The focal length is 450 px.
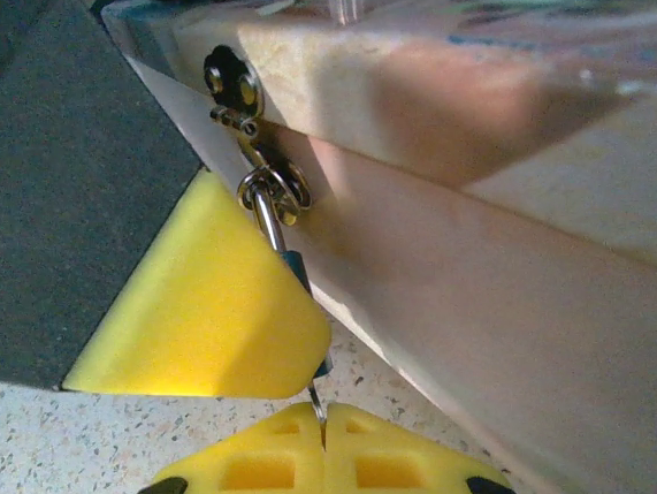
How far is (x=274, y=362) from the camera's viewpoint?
0.243ft

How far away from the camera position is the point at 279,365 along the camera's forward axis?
0.07 metres

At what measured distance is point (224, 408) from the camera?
0.523ft

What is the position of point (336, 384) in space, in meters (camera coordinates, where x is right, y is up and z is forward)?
(0.003, -0.046, 0.151)

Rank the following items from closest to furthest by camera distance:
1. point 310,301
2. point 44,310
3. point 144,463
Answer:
point 44,310, point 310,301, point 144,463

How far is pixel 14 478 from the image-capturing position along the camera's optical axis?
0.557 ft

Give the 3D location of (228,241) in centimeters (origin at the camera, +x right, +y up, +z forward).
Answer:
(-1.4, 0.1, 6.3)

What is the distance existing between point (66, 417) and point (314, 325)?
0.16m

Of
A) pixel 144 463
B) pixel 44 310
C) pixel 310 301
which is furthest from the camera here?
pixel 144 463

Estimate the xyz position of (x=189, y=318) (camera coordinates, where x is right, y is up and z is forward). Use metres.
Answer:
(-0.019, -0.010, 0.062)

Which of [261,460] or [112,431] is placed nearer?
[261,460]

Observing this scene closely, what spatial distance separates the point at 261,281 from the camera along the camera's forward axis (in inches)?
2.68

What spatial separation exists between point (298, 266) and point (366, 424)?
0.03 m

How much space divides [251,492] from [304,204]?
0.192ft

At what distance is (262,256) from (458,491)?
0.04 metres

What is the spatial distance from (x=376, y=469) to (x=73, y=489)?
0.467 ft

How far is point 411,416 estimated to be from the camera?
0.14 metres

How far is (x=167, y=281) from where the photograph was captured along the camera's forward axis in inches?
2.26

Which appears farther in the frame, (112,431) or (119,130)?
(112,431)

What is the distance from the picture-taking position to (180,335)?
0.06 metres

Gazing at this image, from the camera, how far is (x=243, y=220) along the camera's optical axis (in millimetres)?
64

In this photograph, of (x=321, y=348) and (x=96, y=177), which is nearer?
(x=96, y=177)

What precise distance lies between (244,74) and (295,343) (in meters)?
0.05
